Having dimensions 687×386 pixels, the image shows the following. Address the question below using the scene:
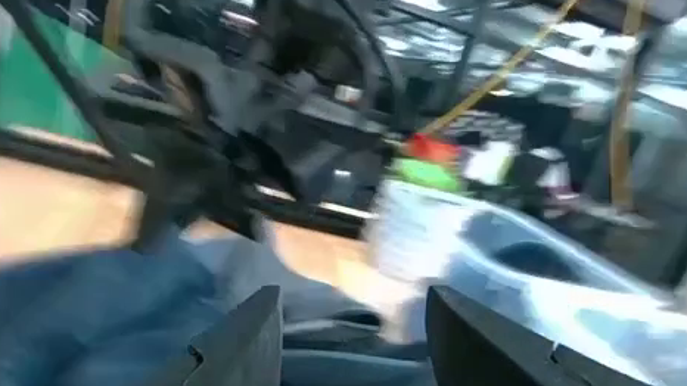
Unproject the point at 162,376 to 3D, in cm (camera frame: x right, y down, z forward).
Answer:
(-2.5, 2.5, 6.2)

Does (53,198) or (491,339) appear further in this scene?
(53,198)

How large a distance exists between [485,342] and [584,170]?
14.937ft

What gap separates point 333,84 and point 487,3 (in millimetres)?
3870

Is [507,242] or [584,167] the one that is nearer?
[507,242]

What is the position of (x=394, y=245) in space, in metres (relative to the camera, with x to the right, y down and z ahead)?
(0.072, 0.075, 0.683)

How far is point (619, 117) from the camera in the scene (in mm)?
4079

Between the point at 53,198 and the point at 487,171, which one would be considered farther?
the point at 487,171

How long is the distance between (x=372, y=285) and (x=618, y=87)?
4131 millimetres

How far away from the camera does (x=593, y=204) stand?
10.162 ft

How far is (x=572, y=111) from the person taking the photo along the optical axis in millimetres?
4034

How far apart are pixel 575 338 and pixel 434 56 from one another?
375.4 centimetres

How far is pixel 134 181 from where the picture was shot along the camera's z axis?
2.338ft

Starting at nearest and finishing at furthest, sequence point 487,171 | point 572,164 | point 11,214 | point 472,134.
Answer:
point 11,214 → point 487,171 → point 472,134 → point 572,164

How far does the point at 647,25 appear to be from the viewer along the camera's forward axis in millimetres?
3945

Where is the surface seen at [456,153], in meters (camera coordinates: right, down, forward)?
(0.610, -0.209, 2.653)

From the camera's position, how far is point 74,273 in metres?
0.296

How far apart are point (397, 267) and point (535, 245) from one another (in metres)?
0.220

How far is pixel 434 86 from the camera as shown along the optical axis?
3.874 metres

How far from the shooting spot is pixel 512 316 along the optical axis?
361mm

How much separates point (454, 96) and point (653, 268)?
2.517 metres

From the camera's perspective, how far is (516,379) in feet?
0.222

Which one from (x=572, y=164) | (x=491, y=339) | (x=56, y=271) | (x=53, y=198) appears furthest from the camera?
(x=572, y=164)
